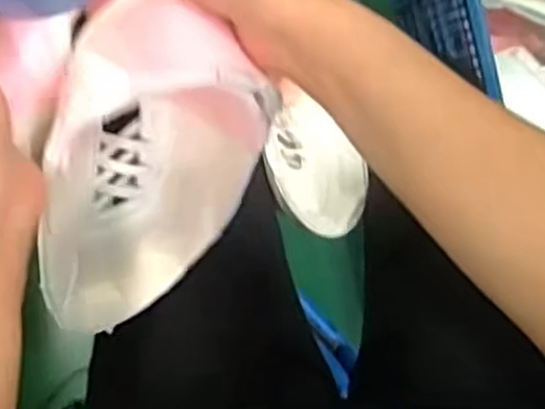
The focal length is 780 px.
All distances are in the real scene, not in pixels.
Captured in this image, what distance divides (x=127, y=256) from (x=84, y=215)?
0.228 ft

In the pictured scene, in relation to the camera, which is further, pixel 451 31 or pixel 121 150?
pixel 451 31

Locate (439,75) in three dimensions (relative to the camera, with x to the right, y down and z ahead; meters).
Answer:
(0.077, -0.060, 0.359)

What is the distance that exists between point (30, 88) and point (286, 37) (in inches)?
4.83

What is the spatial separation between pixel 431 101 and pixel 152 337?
25.8cm

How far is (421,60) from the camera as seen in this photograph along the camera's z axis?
36.0 centimetres

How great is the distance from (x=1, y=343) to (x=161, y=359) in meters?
0.188

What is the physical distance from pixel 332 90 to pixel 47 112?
137 mm

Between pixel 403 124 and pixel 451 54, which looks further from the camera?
pixel 451 54

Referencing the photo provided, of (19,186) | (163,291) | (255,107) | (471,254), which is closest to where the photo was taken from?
(19,186)

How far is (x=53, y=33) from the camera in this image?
368 mm

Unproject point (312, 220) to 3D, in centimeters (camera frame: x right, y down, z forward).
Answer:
(3.3, 1.3, 63.8)

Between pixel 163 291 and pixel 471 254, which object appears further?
pixel 163 291

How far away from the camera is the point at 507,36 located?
3.152 feet

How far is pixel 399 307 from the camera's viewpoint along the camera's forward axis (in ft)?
1.922

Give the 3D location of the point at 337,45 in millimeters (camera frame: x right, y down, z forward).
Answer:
(30, -74, 359)

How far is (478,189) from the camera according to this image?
35.2 cm

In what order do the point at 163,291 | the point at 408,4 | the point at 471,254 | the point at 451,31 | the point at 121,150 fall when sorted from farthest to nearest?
the point at 408,4
the point at 451,31
the point at 163,291
the point at 121,150
the point at 471,254

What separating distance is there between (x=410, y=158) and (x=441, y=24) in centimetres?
63.7

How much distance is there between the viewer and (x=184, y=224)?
496 mm

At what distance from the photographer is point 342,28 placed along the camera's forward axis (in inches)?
14.07

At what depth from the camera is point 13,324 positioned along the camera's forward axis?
346 millimetres

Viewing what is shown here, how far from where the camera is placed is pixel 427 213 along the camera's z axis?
0.376 m
